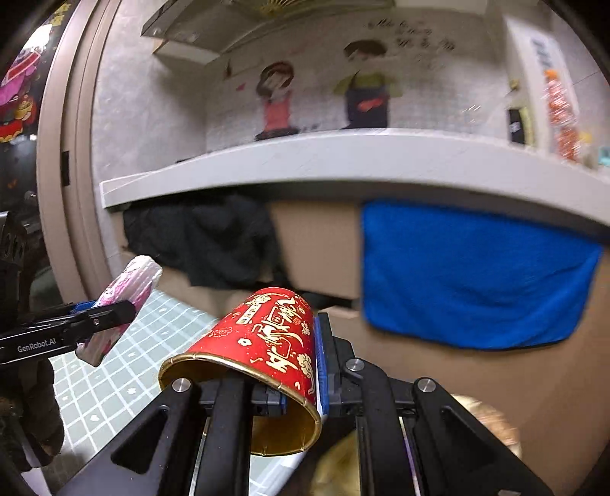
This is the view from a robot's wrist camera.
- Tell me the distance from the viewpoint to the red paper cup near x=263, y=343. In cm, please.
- 8.3 centimetres
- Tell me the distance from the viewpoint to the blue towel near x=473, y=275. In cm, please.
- 21.5 centimetres
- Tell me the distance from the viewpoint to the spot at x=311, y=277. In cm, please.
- 33.3 centimetres
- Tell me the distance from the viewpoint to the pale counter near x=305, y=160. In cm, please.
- 25.3 centimetres
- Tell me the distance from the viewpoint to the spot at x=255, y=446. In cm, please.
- 8.5 centimetres
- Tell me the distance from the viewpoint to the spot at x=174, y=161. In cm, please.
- 92.6 centimetres
